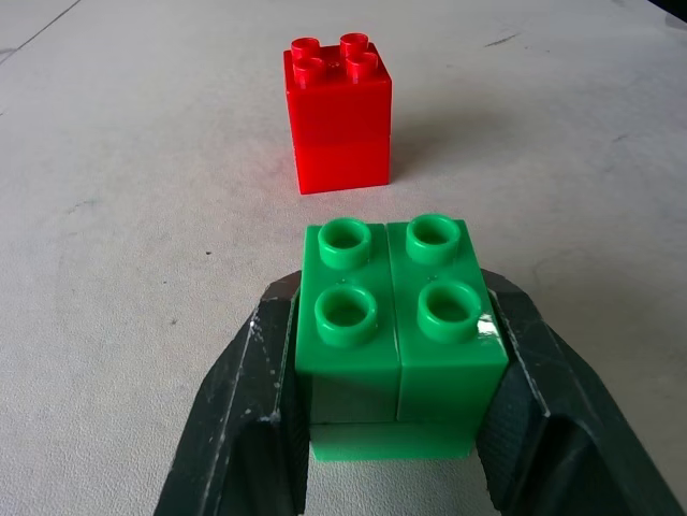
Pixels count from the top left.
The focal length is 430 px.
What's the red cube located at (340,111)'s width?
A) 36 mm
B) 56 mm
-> A) 36 mm
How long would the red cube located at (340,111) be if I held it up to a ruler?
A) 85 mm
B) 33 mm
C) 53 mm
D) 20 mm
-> C) 53 mm
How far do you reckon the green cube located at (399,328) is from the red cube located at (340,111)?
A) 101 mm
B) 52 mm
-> A) 101 mm
